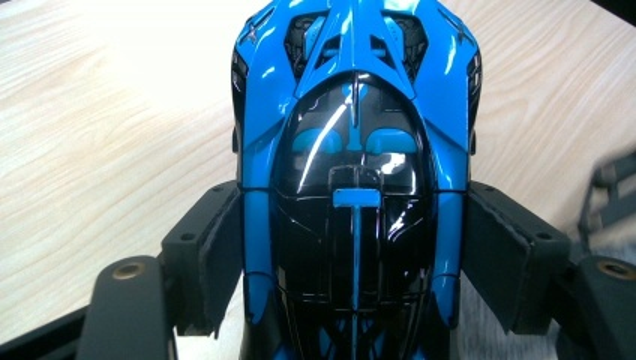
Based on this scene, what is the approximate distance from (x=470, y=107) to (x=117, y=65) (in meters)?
0.280

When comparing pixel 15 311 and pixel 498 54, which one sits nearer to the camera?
pixel 15 311

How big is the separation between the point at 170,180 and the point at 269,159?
166 mm

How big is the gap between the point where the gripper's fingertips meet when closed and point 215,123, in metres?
0.166

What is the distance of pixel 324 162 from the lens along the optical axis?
7.8 cm

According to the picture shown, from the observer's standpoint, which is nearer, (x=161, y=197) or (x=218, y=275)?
(x=218, y=275)

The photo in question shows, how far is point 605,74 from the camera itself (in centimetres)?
31.0

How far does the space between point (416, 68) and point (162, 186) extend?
0.630ft

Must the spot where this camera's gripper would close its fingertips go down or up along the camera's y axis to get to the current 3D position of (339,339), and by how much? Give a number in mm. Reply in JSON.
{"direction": "down", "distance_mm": 30}

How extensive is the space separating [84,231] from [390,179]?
20.8 centimetres

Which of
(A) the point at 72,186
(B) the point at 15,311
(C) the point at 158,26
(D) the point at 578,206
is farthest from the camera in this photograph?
(C) the point at 158,26

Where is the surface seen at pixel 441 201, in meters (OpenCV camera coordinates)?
(0.031, 0.005, 0.081)

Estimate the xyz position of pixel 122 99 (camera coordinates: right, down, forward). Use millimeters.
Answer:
(-150, -61, 247)

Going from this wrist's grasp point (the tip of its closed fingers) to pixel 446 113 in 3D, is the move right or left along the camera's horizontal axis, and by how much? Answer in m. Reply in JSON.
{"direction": "right", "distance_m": 0.022}

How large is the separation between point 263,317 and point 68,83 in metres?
0.269

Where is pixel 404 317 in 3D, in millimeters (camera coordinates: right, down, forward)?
(20, 33, 77)

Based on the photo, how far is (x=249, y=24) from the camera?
8.5 cm

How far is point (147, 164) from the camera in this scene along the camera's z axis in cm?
22.5

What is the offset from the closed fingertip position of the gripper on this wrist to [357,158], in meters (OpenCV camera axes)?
(0.000, -0.013, -0.036)

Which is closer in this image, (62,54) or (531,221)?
(531,221)

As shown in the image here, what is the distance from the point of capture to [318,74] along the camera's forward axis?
8.1cm

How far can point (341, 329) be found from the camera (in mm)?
76

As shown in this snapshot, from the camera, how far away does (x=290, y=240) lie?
0.078 m

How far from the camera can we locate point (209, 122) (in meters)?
0.245

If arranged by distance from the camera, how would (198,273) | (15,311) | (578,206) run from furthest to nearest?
(578,206) → (15,311) → (198,273)

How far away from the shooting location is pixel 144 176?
0.727 feet

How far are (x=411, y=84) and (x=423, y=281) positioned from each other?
4.8 centimetres
